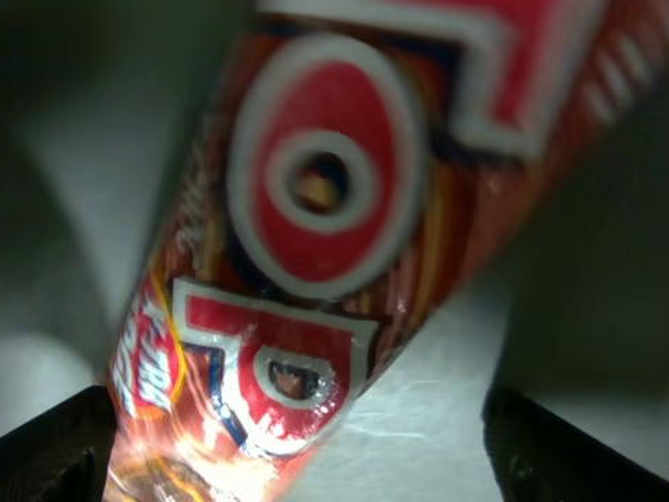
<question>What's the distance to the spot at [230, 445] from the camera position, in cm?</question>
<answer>9.0 cm</answer>
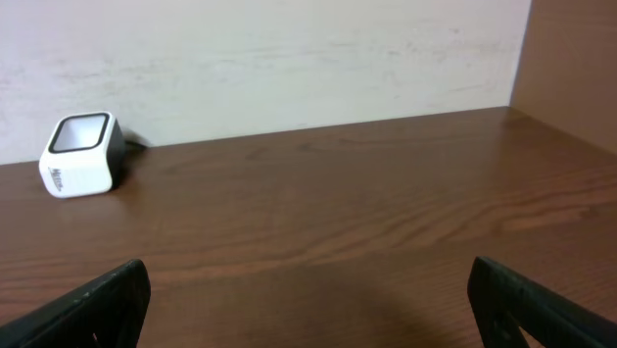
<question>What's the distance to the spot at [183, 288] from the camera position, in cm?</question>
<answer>30.1 cm</answer>
